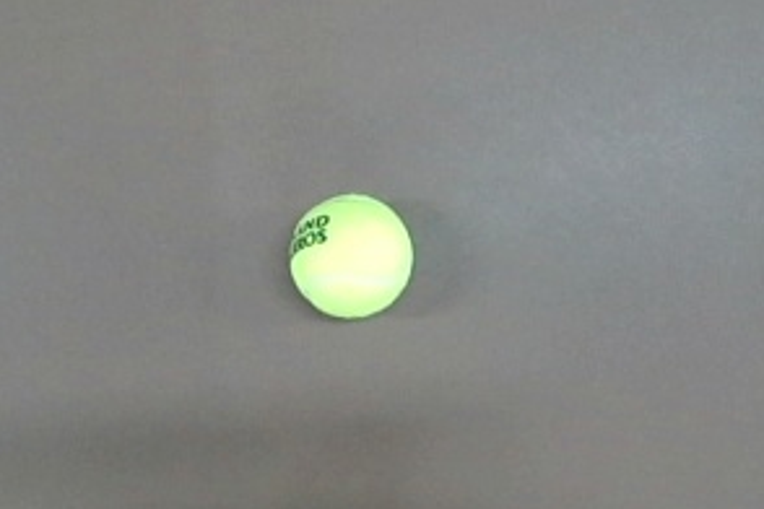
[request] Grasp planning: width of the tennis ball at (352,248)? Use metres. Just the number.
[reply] 0.065
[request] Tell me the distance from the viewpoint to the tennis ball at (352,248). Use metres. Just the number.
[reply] 0.530
